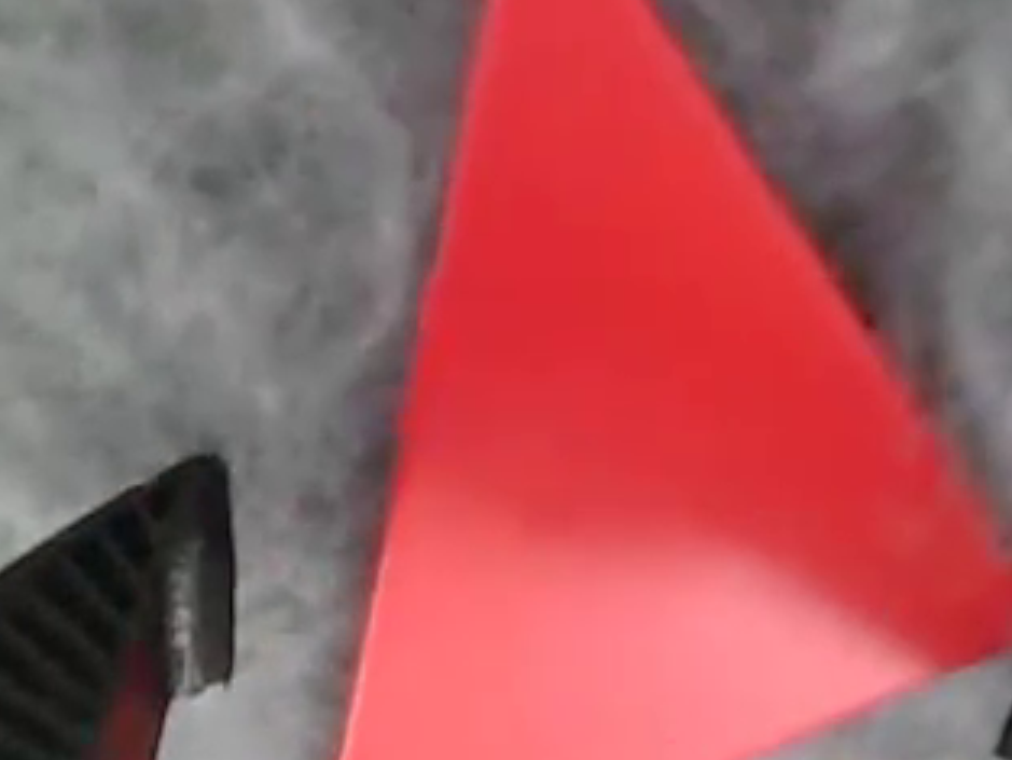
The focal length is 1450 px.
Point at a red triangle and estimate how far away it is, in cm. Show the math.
Location: (683, 535)
Endpoints: (412, 385), (968, 489)
Size in the image = sqrt((968 - 412)^2 + (489 - 385)^2) = 566 px
Physical size ≈ 4.3 cm
Distance = focal length * physical size / size in the image = 1450 * 4.3 / 566 = 11.0 cm
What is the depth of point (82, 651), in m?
0.101
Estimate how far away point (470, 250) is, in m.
0.107
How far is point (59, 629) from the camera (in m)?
0.102
